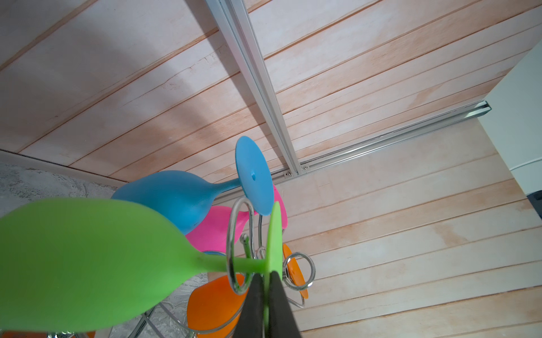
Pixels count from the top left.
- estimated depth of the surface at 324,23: 10 in.
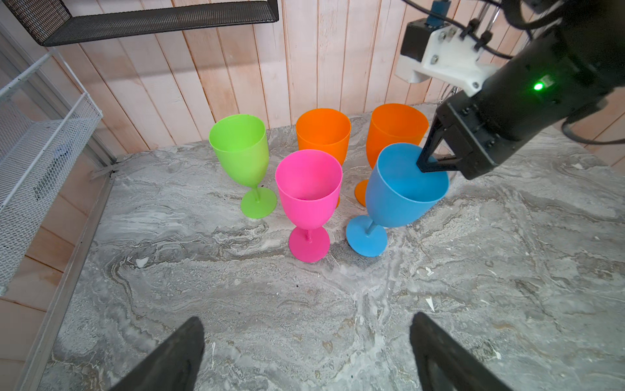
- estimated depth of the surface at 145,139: 22 in.
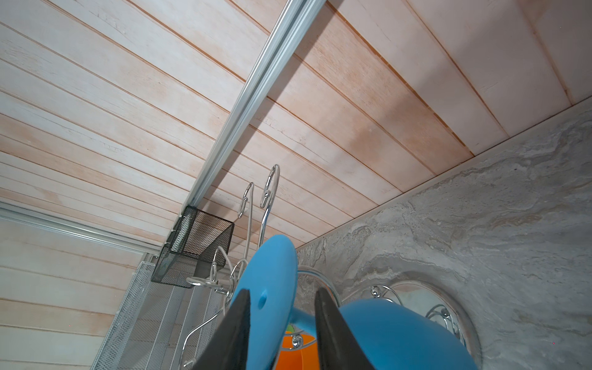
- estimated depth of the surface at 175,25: 11 in.
